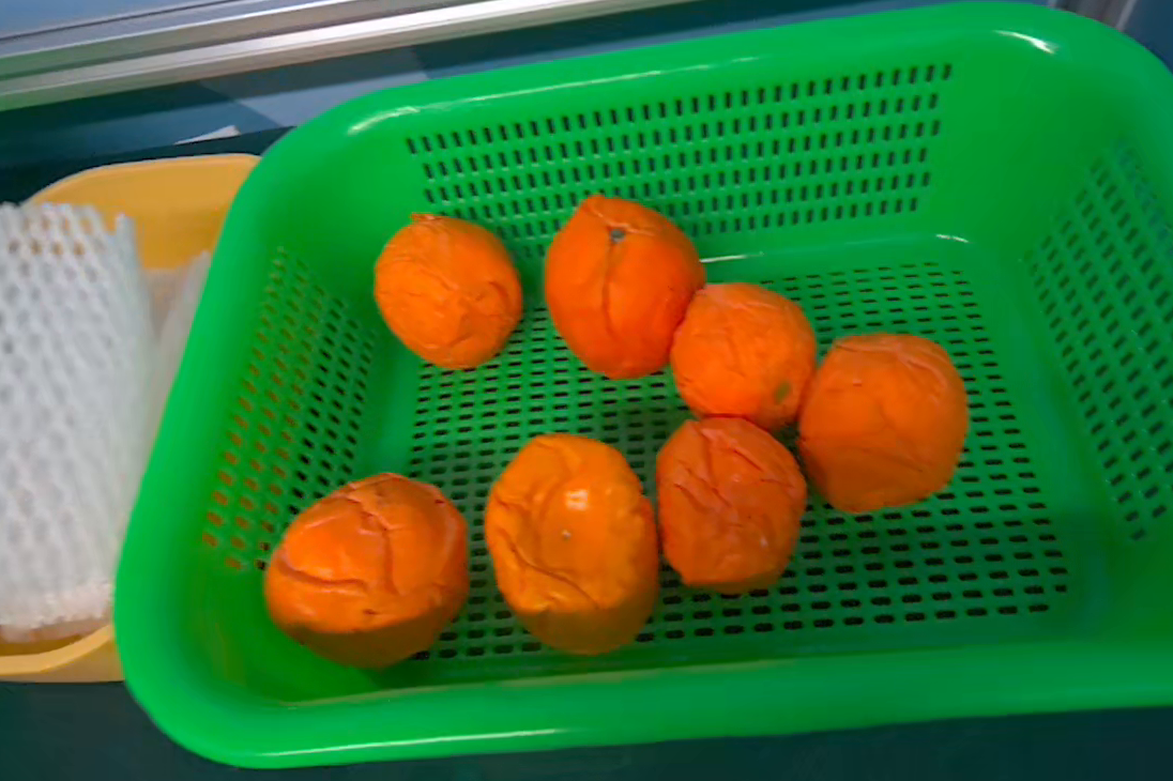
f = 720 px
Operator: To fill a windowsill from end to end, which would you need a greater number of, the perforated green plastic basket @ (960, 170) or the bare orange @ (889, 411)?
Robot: the bare orange
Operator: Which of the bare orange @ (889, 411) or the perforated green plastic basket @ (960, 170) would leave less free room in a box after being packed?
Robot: the perforated green plastic basket
